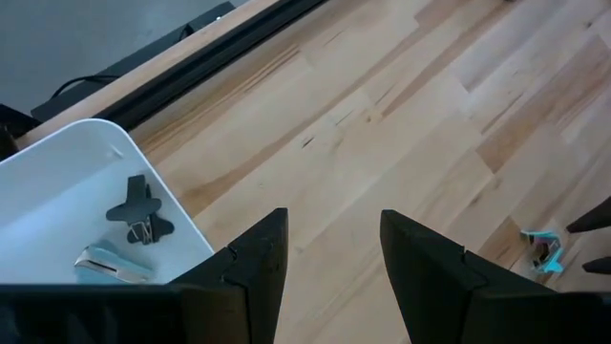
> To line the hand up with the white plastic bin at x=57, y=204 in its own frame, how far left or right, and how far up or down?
left: 21.8 centimetres; down: 5.4 centimetres
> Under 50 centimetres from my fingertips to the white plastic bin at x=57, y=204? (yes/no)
yes
